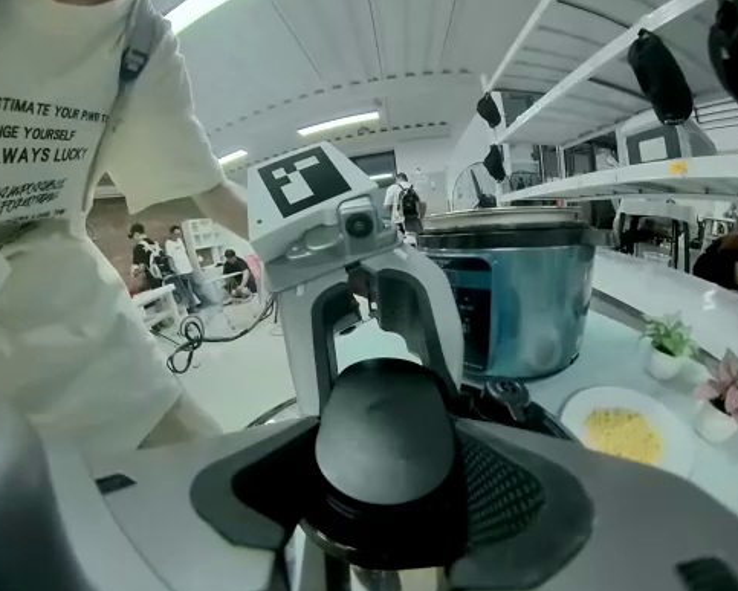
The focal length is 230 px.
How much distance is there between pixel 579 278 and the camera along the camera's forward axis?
0.640 feet

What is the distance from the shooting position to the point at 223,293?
169.30 inches

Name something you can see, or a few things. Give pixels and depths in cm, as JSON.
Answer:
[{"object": "handle", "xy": [382, 445], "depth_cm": 7.2}]

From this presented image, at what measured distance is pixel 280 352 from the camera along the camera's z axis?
81.93 inches

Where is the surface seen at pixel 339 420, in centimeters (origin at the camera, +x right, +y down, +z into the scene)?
(-1.2, 4.8, 8.2)

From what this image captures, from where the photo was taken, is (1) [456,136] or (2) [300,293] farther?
(1) [456,136]

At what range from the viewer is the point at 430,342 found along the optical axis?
0.427ft

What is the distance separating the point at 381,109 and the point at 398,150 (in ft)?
3.953

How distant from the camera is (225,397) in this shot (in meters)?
1.524

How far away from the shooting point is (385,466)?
65 mm

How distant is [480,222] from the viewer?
22.0cm

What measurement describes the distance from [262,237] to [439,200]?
4.667 m

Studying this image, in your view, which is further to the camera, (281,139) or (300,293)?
(281,139)

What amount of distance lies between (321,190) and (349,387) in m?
0.132

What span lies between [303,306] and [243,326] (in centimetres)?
326.2

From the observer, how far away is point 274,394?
1.521 m

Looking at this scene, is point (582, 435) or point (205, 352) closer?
point (582, 435)

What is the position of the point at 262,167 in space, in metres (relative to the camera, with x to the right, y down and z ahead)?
(-0.084, -0.100, 0.162)
